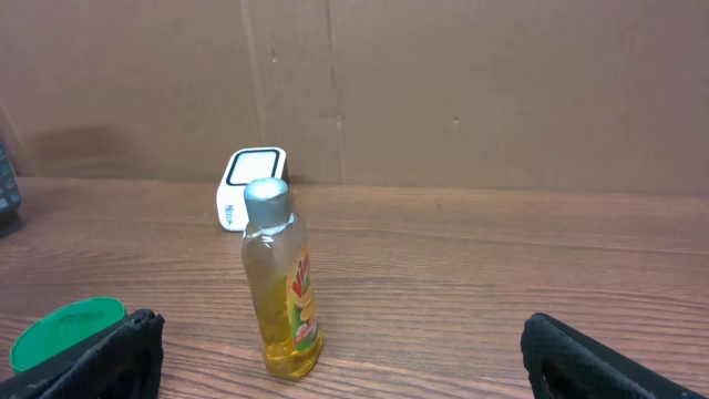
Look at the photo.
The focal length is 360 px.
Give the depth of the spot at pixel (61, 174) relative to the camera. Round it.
0.80 m.
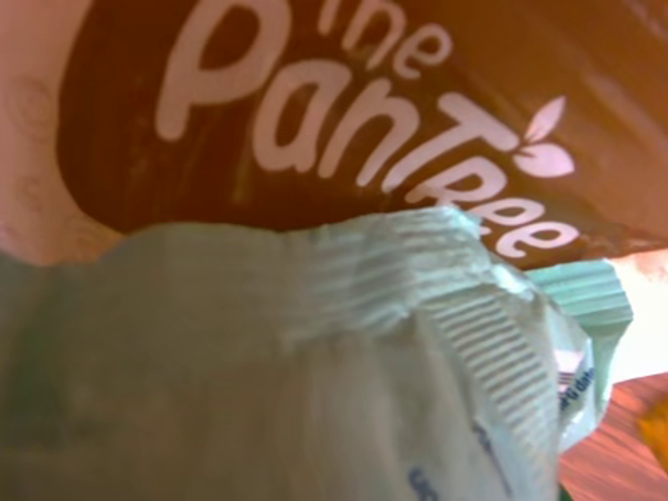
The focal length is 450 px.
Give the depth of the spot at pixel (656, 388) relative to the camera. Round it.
0.31 m.
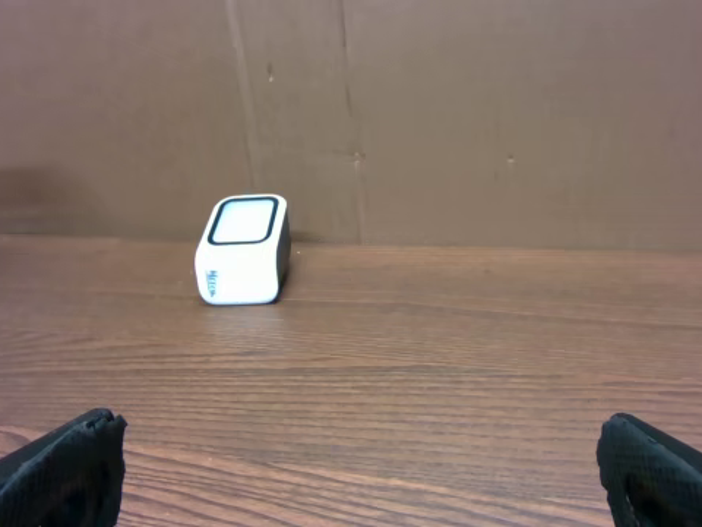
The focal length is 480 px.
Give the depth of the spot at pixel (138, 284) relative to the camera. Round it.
0.60 m.
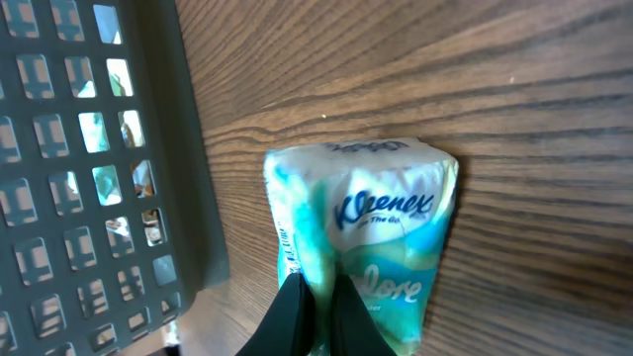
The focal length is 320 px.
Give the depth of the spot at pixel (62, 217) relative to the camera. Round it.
0.20 m.
